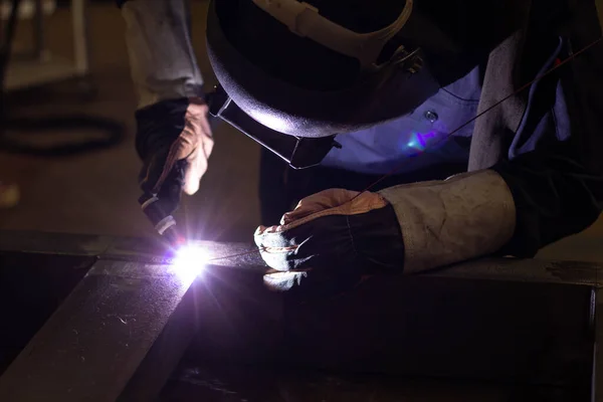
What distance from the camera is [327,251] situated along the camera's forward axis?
47.5 inches

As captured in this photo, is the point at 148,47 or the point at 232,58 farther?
the point at 148,47

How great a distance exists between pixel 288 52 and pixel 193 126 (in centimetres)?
62

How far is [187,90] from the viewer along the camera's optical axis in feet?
5.68

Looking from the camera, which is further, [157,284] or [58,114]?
[58,114]

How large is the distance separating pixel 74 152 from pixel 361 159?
2.38 metres

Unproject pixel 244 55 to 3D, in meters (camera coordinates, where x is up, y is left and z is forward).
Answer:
(0.22, 0.09, 1.14)

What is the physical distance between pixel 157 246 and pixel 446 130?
2.03ft

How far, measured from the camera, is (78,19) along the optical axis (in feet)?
14.0

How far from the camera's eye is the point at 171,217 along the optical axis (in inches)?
60.4

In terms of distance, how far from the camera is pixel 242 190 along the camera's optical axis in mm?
3264

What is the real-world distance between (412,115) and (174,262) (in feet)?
1.84

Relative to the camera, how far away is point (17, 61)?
446cm

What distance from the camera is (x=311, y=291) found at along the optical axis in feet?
4.00

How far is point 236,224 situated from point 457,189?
1.79m

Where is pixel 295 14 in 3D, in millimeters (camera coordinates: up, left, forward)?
(258, 8, 1044)

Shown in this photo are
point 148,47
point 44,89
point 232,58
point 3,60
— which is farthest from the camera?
point 44,89

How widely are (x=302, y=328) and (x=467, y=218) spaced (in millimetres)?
333

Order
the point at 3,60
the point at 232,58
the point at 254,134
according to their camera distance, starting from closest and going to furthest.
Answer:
the point at 232,58
the point at 254,134
the point at 3,60

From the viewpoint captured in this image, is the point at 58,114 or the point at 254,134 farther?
the point at 58,114

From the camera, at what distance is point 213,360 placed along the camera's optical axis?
133 centimetres

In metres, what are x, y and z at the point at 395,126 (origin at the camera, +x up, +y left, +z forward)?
(0.16, -0.20, 1.57)

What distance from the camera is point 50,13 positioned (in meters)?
5.89
